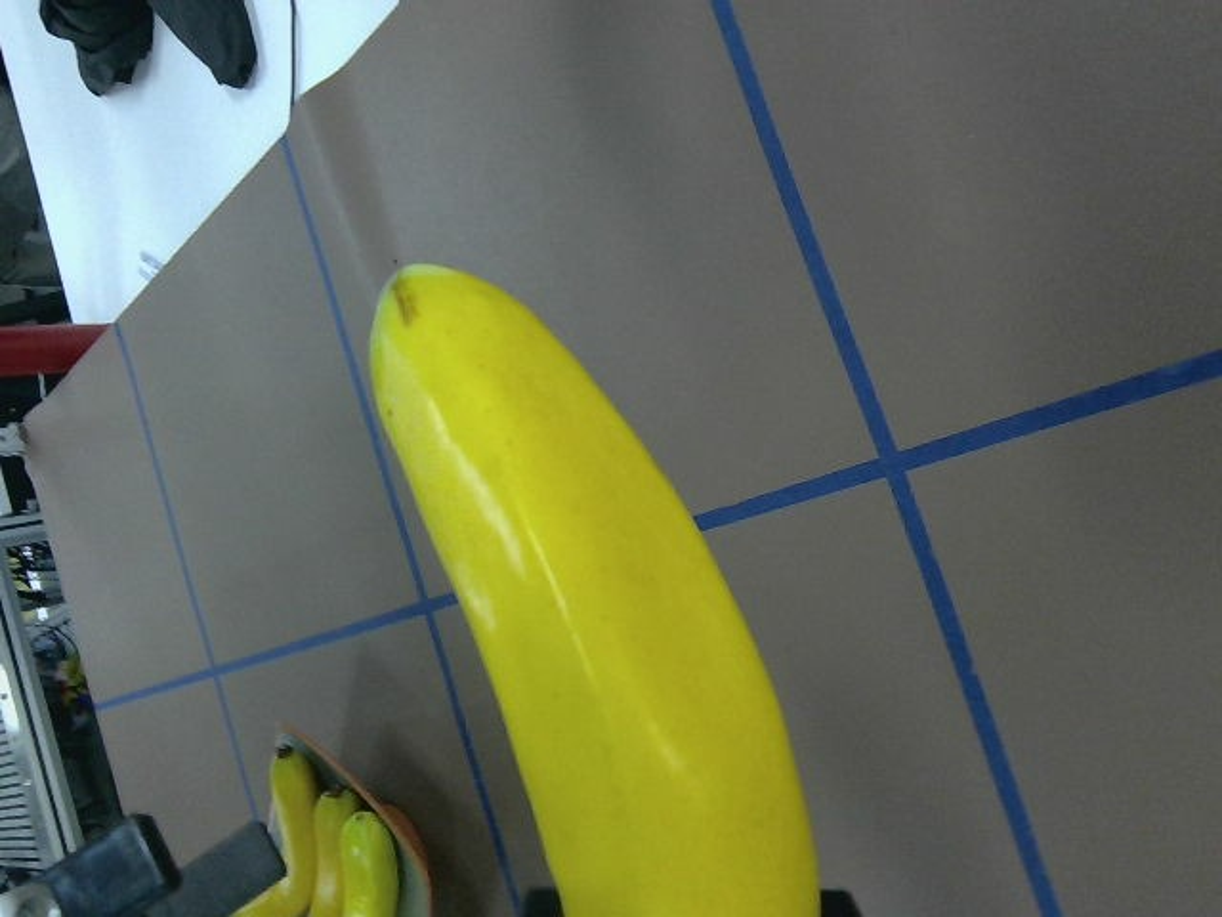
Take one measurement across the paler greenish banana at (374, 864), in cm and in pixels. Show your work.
True size ~ 4.1 cm
Opposite edges: (342, 864), (396, 864)
Size in pixels = 396 - 342 = 54 px
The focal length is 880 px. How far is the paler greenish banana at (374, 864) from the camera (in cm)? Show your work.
Depth = focal length * true size / size in pixels = 880 * 4.1 / 54 = 66.8 cm
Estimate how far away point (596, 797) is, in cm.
13.4
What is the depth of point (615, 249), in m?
0.52
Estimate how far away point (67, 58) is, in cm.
120.4
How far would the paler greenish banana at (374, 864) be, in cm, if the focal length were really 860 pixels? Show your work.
Depth = focal length * true size / size in pixels = 860 * 4.1 / 54 = 65.3 cm
